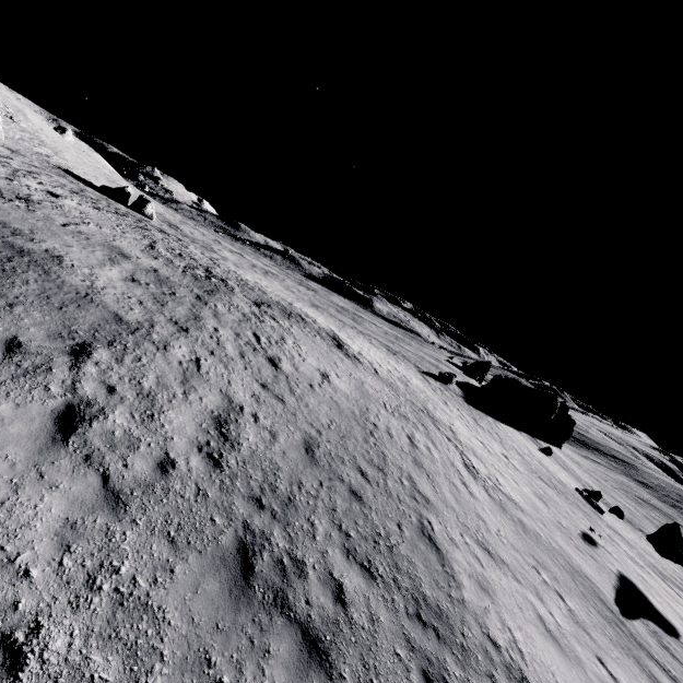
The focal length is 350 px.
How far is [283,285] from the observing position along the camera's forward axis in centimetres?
5613

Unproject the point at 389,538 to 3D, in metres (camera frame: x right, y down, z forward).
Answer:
(1.23, 5.02, 8.85)

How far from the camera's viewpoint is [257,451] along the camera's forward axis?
29.1 ft

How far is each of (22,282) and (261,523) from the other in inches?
351

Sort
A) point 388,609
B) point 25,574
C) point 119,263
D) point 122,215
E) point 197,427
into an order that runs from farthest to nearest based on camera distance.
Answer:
point 122,215
point 119,263
point 197,427
point 388,609
point 25,574

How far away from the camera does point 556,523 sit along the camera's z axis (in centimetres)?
1986

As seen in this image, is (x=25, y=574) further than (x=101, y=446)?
No

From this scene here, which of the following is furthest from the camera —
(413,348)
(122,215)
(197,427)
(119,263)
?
(413,348)

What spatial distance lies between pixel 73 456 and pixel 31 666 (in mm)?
2988

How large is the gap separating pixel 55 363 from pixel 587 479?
62.6 m

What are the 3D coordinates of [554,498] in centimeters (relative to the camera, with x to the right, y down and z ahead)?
(1533, 1135, 2496)

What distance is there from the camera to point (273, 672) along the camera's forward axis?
16.5 feet

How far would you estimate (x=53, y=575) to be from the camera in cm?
462

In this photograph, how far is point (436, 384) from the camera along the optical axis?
120 feet

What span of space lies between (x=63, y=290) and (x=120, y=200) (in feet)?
126

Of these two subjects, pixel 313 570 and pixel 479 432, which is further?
pixel 479 432

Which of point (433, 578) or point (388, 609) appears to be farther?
point (433, 578)

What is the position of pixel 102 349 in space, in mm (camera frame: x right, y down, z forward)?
(-5935, 202, 8709)

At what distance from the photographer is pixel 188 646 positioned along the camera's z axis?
4.78m

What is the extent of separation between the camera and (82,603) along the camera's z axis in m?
4.56

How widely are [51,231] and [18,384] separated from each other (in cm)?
1032

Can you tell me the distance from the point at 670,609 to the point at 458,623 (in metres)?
22.1

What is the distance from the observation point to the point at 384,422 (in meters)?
15.7
